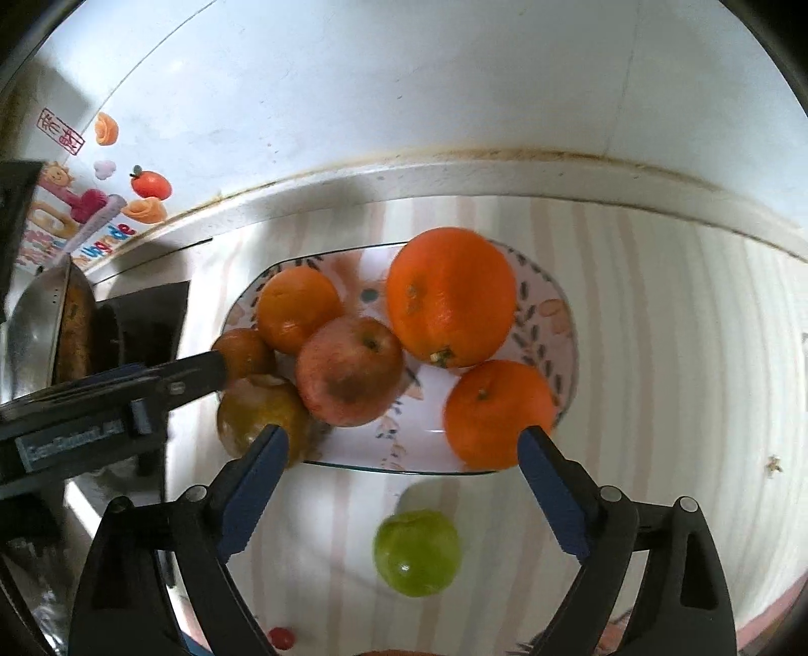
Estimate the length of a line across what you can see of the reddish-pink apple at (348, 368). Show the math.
Real size: about 6.2 cm
Endpoints: (318, 331), (384, 412)
Size in the image = sqrt((384 - 318)^2 + (412 - 331)^2) = 104 px
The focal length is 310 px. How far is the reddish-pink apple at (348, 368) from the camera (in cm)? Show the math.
Distance from the camera = focal length * real size / size in the image = 310 * 6.2 / 104 = 18.5 cm
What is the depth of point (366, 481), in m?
0.214
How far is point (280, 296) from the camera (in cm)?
20.1
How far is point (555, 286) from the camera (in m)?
0.187
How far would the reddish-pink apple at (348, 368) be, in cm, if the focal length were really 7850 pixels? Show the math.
Distance from the camera = focal length * real size / size in the image = 7850 * 6.2 / 104 = 468.0 cm
